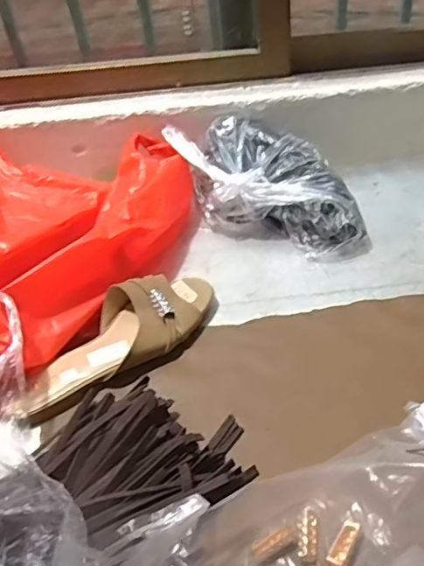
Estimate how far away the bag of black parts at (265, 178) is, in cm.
71.9
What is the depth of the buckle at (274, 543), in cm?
40.1
